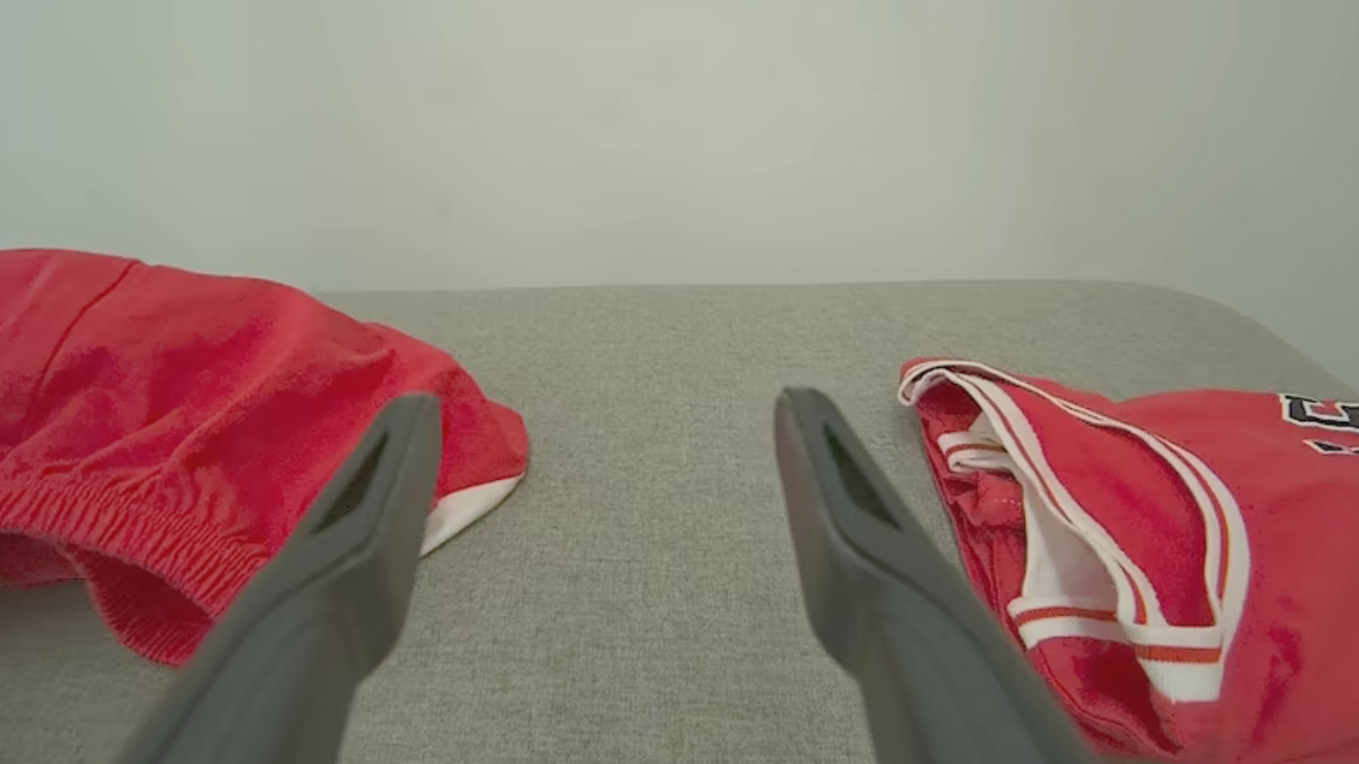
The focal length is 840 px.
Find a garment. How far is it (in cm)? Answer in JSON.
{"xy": [64, 417], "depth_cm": 23.7}
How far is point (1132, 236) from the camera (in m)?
0.64
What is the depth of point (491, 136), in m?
0.63
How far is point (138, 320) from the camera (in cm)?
25.1
